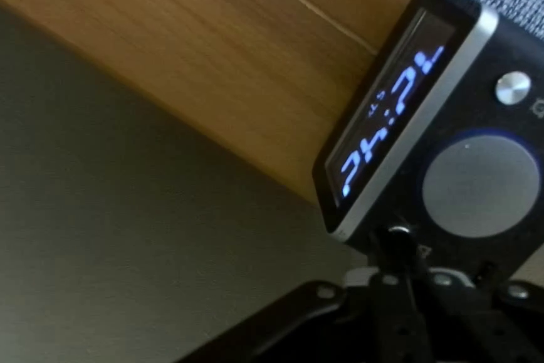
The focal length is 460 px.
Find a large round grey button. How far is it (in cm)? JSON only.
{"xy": [482, 175], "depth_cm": 15.9}
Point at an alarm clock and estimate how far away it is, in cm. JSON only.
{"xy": [482, 135], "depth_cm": 15.3}
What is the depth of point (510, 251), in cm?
17.3
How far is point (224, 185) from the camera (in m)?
0.605
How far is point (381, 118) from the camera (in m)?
0.185
